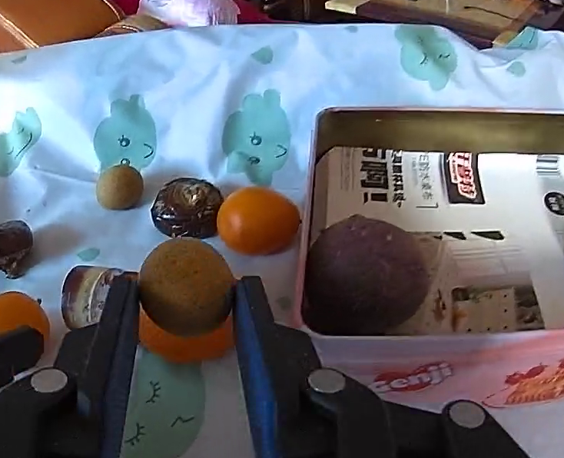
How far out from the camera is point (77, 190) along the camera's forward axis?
292mm

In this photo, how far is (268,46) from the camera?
0.296 metres

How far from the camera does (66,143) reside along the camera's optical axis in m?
0.308

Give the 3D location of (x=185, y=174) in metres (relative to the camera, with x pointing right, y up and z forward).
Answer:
(-0.062, 0.035, 0.297)

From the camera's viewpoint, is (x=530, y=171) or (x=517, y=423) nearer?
(x=517, y=423)

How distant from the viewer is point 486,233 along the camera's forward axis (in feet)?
0.789

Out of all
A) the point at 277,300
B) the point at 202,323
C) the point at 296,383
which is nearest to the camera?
the point at 296,383

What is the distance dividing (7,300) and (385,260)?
0.533 ft

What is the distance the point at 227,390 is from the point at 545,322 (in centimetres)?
14.6

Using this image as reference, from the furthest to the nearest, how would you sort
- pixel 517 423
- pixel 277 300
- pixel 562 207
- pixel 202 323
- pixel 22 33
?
1. pixel 22 33
2. pixel 562 207
3. pixel 277 300
4. pixel 517 423
5. pixel 202 323

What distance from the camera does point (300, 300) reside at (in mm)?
163

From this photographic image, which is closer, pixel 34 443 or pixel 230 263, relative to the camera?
pixel 34 443

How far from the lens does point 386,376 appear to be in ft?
0.516

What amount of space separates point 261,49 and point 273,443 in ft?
0.888

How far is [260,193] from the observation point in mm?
236

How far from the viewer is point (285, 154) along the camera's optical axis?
29.5 centimetres

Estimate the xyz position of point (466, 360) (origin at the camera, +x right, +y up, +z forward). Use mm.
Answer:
(64, -45, 149)

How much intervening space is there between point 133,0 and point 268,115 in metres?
1.204

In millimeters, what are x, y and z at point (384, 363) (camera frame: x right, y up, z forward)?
(35, -45, 152)

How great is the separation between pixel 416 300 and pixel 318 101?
0.509 feet

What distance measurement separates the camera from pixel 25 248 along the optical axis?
0.232 metres

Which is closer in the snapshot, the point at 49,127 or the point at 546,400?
the point at 546,400

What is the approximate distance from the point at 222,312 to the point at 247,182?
16.8cm
